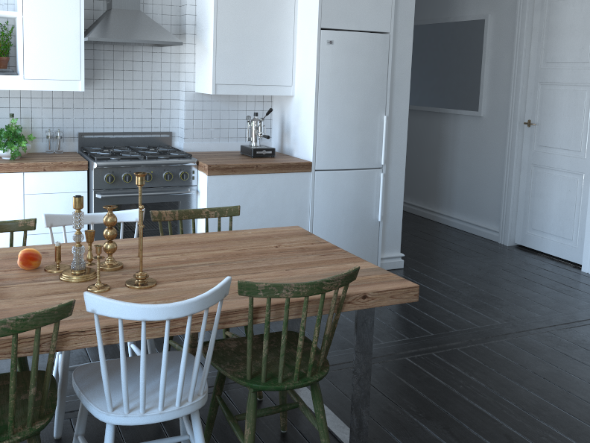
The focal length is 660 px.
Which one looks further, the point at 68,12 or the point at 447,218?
the point at 447,218

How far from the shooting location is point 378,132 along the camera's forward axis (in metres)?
4.83

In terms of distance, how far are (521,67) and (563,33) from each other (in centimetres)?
45

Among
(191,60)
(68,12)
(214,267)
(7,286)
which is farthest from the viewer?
(191,60)

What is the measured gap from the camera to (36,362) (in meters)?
1.87

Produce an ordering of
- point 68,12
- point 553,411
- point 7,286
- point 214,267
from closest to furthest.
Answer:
point 7,286 < point 214,267 < point 553,411 < point 68,12

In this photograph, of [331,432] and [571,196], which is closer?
[331,432]

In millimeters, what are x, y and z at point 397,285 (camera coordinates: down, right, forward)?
(236, 383, 2509)

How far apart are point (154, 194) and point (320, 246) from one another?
1672mm

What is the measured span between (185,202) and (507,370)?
2.26m

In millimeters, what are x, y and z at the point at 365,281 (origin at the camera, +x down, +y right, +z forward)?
(225, 267, 2542)

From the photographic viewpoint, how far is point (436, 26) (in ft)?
22.0

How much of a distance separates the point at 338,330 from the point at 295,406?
4.52 feet

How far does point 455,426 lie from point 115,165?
2.54 metres

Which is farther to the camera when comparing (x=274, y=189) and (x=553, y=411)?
(x=274, y=189)

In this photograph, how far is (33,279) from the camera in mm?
2408

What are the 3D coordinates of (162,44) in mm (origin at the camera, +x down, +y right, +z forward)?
(-1194, -894, 4320)

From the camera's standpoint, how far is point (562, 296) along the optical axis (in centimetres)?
477

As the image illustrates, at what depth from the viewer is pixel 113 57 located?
15.3ft

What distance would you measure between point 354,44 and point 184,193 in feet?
5.20

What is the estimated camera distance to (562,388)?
11.1 feet

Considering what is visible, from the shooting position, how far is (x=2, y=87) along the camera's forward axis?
13.3ft

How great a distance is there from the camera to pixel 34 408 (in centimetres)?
206
